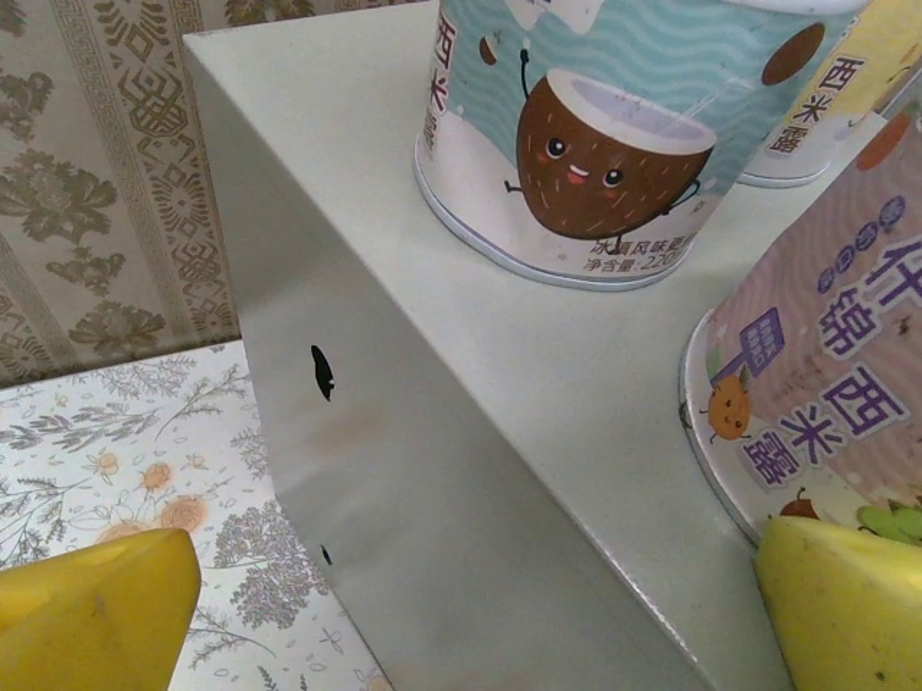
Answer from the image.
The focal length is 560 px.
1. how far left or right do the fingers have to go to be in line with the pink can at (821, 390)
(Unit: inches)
2.0 inches right.
